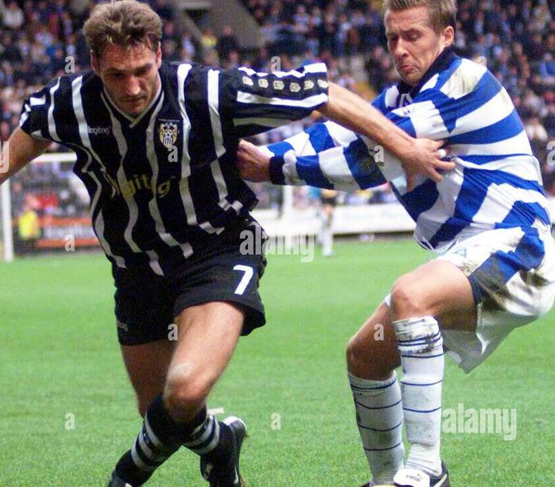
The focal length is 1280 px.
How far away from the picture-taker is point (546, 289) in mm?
5248

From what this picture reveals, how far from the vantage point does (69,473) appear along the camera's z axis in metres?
6.18

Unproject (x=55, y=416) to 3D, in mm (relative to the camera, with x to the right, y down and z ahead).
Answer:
(-1375, 1072, 7924)

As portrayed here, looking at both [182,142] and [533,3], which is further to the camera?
[533,3]

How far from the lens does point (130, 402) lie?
8.44 meters

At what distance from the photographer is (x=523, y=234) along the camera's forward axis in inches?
203

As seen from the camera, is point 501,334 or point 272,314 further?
point 272,314

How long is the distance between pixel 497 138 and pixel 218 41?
26.6m

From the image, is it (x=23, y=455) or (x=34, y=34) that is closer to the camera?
(x=23, y=455)

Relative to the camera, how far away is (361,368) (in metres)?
5.29

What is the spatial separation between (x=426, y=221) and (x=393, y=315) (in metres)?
0.55

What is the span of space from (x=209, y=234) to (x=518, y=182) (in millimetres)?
1271

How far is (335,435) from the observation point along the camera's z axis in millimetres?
7023

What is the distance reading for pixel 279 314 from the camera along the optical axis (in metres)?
14.1

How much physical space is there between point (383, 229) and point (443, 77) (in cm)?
2351

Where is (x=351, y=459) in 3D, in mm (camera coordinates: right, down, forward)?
(368, 1076, 6354)

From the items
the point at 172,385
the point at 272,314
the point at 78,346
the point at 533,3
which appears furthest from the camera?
the point at 533,3

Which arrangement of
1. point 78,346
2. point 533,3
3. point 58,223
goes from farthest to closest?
point 533,3, point 58,223, point 78,346

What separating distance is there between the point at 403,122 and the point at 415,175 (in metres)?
0.21

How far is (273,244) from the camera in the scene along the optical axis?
2695 cm

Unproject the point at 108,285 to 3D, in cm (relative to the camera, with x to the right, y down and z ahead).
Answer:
(-245, 61, 1858)

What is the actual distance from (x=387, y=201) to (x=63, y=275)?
9974mm

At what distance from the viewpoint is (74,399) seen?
28.3 feet
